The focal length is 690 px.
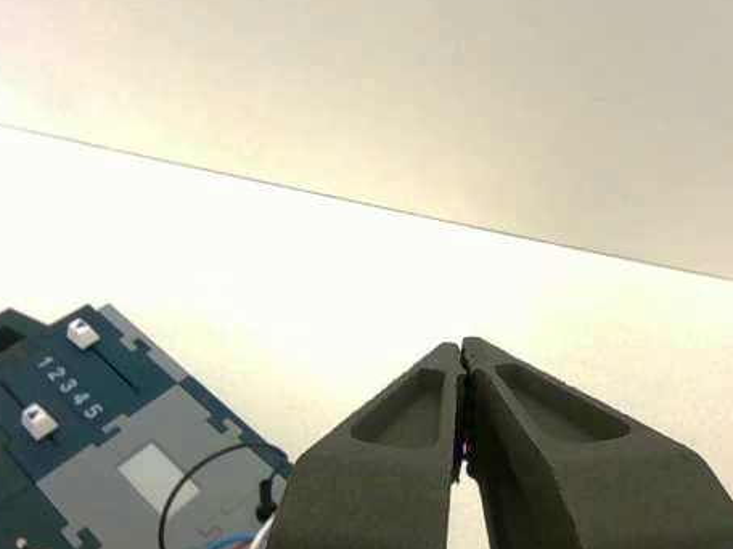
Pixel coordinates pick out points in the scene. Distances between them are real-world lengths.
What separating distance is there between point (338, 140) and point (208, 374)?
277 millimetres

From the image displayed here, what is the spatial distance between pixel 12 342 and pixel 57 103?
1.296 ft

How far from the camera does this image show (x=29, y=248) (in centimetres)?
69.9

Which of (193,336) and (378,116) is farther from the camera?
(378,116)

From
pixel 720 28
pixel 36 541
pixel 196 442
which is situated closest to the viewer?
pixel 36 541

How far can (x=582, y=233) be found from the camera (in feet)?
2.245

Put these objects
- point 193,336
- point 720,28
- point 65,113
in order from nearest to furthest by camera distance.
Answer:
point 720,28 → point 193,336 → point 65,113

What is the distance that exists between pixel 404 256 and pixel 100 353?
1.016ft

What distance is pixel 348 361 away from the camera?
0.590 meters

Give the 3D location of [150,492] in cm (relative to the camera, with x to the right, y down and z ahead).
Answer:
(-12.4, 12.6, 41.0)

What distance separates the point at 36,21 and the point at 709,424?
0.767 metres

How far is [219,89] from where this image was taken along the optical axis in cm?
71.8

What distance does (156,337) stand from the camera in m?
0.611

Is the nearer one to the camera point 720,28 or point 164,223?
point 720,28

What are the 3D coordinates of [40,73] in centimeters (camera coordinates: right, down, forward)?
(-36.3, -22.7, 78.2)

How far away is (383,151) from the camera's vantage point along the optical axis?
699 mm

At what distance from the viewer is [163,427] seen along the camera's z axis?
0.442 meters

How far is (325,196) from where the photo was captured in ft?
2.503

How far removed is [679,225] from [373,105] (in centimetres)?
32.1

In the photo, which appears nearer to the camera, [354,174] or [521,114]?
[521,114]

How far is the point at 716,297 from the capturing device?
0.645 metres

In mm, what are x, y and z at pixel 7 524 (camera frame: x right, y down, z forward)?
(-198, 138, 396)

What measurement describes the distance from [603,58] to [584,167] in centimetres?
10.9
